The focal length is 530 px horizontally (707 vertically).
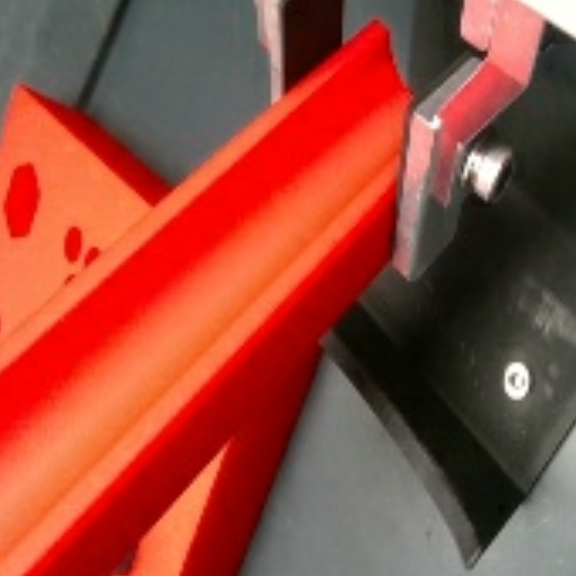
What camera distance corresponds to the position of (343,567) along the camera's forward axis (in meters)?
0.245

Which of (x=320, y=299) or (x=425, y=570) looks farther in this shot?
(x=425, y=570)

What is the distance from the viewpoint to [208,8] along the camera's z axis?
320 mm

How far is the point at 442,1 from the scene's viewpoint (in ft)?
0.657

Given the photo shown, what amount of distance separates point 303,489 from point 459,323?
10.0 centimetres

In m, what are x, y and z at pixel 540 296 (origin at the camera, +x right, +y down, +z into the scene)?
(0.098, 0.002, 0.199)

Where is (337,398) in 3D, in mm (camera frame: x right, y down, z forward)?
(24, 40, 254)

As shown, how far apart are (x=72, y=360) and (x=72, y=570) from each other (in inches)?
1.32

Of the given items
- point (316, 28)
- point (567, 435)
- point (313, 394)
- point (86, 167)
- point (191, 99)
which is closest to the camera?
point (316, 28)

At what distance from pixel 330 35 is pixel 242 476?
0.499 ft

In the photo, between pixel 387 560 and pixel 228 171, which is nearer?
pixel 228 171

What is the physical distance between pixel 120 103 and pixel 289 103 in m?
0.244

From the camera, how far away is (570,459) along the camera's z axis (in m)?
0.195

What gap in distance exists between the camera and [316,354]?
25.5 cm

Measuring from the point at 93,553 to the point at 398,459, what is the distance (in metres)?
0.149

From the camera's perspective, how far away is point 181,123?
326 millimetres

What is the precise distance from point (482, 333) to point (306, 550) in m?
0.117

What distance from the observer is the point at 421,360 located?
22.4cm

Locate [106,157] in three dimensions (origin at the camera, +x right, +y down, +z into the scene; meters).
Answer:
(-0.099, -0.054, 0.300)

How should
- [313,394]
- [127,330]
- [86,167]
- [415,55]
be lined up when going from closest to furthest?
[127,330] < [415,55] < [313,394] < [86,167]

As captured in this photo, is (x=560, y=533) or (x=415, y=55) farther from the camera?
(x=415, y=55)

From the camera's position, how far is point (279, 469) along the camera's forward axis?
269 millimetres

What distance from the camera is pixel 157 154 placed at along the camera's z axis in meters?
0.335
